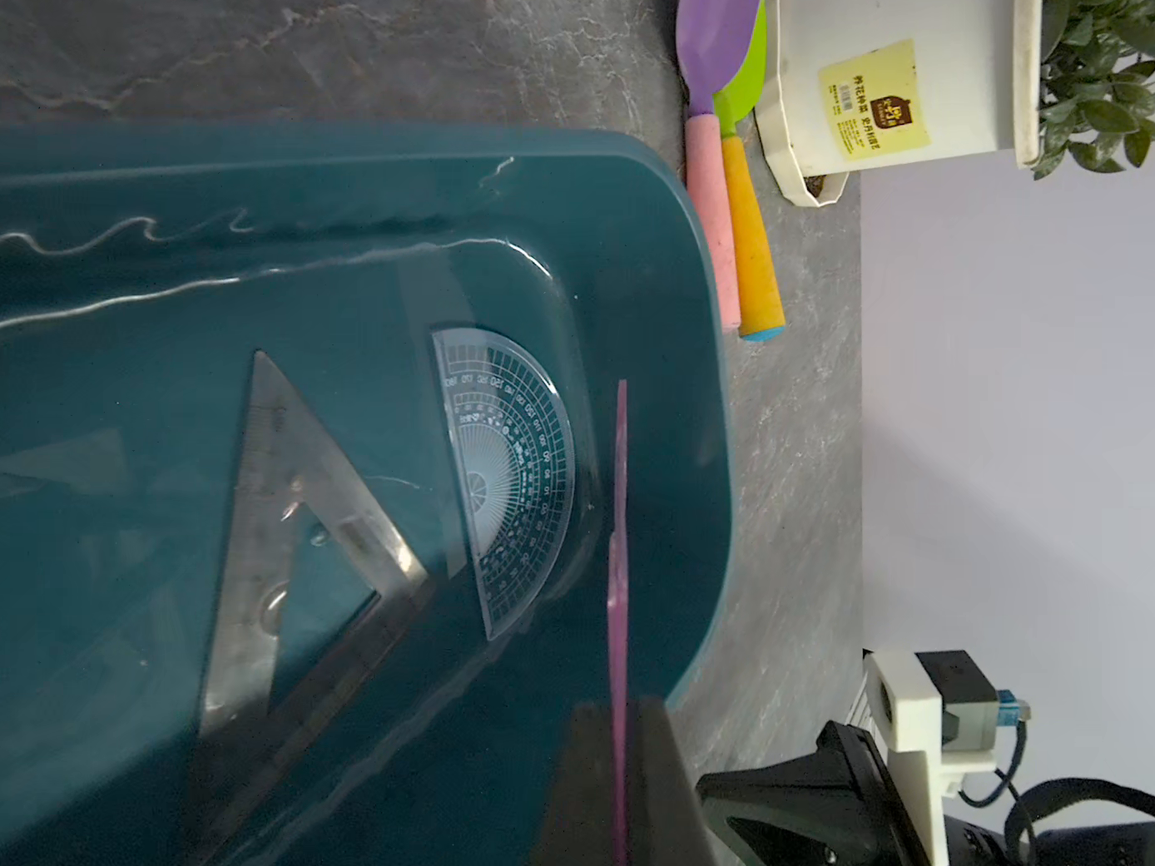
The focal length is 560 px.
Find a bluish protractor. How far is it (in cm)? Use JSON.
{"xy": [514, 475], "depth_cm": 20.4}
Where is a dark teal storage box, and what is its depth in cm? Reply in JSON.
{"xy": [706, 442], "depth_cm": 20.5}
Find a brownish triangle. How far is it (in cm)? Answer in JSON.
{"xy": [283, 529], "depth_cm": 14.3}
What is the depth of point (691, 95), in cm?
27.6
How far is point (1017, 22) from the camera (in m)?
0.257
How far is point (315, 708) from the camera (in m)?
0.154
